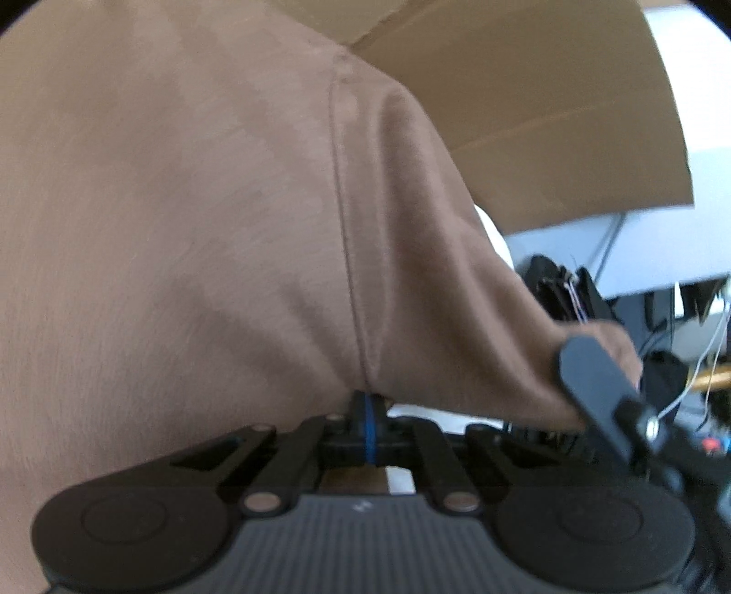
Is the distance from the camera to the spot at column 103, row 190 greater than the distance to the spot at column 287, row 177? Reply YES or NO.
=> NO
So is the spot at column 373, row 225 further from the camera than 7 cm, would you say? Reply YES or NO.
=> YES
What's the range from the camera to the spot at column 601, row 471? [cm]
=> 6.0
At what distance from the camera does the spot at column 243, row 430 appear? [cm]
=> 9.2
how far apart the spot at column 373, row 225 and the spot at column 287, row 177
[cm]
=> 4.2
From where this photo was taken, how far away is the spot at column 104, row 220? [cm]
=> 7.6
How far is the spot at column 124, row 90 from me, looking through this camera? [cm]
=> 7.8
